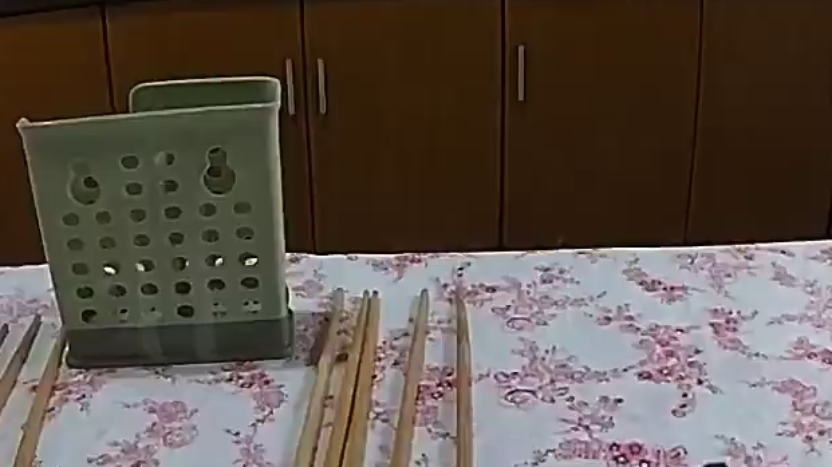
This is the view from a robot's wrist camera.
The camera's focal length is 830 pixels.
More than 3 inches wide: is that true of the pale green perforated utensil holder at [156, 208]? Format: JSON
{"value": true}
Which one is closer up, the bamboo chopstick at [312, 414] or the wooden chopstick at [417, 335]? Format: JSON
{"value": "bamboo chopstick"}
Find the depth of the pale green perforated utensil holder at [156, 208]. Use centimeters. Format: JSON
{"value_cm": 41.5}
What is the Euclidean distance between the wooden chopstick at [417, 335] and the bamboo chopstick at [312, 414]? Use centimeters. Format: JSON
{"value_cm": 9.6}
